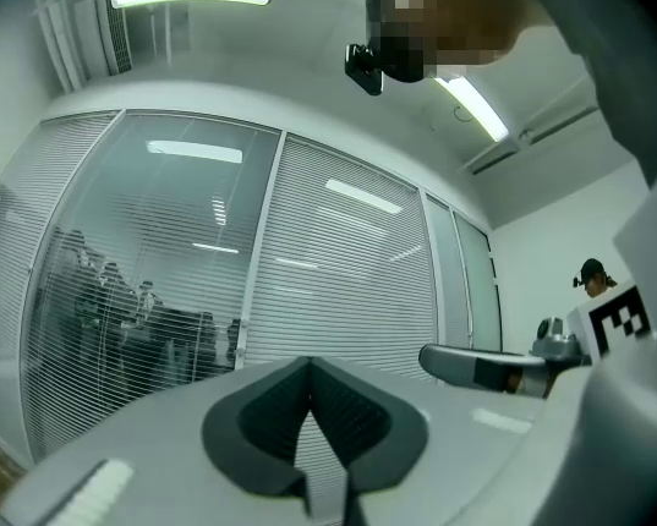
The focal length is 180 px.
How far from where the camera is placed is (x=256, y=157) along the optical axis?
848 mm

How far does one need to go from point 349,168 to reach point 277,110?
2.013 feet

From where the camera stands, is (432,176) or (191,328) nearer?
(191,328)

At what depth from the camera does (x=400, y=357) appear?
33.33 inches

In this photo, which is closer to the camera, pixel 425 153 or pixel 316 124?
pixel 316 124

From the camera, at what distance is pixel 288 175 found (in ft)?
2.930

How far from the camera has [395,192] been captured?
3.913 feet

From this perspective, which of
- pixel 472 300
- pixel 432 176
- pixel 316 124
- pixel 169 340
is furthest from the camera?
pixel 432 176

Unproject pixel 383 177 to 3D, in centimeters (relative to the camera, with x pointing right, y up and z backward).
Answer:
(38.1, 58.1, -119.2)

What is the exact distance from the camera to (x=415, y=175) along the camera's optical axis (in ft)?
4.370

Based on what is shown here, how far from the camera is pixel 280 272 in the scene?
742mm

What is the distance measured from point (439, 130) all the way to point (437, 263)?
173.4 centimetres

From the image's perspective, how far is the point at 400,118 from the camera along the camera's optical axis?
160.1cm

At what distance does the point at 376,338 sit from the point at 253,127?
1.321 m

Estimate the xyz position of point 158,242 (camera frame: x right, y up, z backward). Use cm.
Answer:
(-66.5, 8.6, -55.8)

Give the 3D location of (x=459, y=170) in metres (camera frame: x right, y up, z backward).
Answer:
(1.539, 1.079, -1.823)

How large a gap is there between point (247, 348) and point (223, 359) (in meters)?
0.100

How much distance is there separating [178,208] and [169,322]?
46.8 cm

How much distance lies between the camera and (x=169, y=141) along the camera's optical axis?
663mm

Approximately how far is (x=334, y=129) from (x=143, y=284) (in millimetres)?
1390

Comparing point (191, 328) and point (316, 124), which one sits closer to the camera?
point (191, 328)

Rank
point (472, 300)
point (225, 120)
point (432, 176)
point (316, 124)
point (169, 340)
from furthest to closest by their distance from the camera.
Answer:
point (432, 176)
point (472, 300)
point (316, 124)
point (225, 120)
point (169, 340)

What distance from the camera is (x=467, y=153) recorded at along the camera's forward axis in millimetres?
1898
